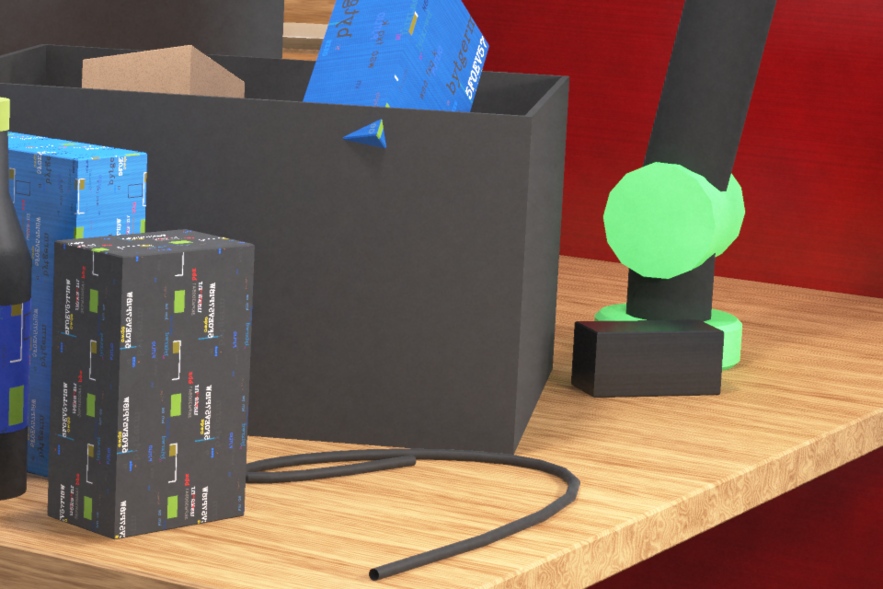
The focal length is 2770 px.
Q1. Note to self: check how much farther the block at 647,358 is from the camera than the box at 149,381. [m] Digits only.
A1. 0.45

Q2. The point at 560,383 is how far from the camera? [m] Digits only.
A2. 2.02

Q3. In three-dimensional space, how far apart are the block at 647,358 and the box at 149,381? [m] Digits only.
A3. 0.55

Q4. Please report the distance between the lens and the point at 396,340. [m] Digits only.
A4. 1.78

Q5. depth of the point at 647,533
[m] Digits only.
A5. 1.66

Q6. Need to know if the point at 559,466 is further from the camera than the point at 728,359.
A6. no

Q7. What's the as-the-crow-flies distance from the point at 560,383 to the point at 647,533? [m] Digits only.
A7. 0.38

